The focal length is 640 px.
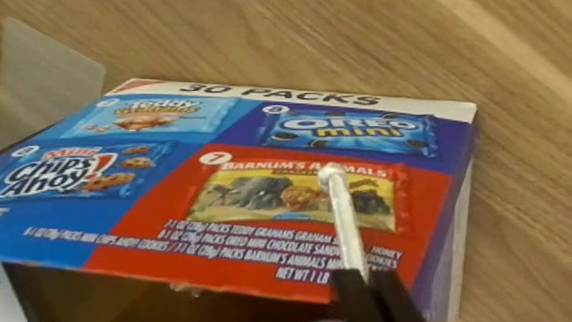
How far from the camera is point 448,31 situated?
0.381m

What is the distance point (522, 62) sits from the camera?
37.3cm

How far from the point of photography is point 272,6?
415 millimetres

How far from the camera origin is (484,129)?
39.4cm

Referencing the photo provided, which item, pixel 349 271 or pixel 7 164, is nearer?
pixel 349 271

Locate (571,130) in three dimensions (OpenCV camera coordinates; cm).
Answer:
(16.1, -1.6, 37.6)

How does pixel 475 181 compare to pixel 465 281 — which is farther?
pixel 465 281

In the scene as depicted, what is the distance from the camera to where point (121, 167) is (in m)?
0.309

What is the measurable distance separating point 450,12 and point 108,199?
22.1cm

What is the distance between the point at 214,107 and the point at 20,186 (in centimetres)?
13.4

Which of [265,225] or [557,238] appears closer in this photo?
[265,225]

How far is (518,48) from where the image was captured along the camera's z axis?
37.1cm

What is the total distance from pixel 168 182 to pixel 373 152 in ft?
0.323

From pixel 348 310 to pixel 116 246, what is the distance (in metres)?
0.125

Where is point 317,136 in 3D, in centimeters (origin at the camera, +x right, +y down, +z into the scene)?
(1.6, -1.2, 33.4)

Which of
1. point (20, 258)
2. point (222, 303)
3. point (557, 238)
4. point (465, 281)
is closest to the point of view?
point (20, 258)

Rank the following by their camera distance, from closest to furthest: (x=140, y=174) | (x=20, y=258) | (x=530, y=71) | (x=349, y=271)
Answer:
(x=349, y=271) < (x=20, y=258) < (x=140, y=174) < (x=530, y=71)

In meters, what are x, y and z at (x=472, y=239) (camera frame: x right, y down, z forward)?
(0.122, 0.052, 0.423)

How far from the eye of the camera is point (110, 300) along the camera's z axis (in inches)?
18.71

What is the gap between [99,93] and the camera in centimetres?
49.2

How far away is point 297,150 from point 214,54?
154 millimetres

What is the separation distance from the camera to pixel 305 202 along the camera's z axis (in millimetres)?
262

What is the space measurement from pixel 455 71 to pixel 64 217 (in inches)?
9.46
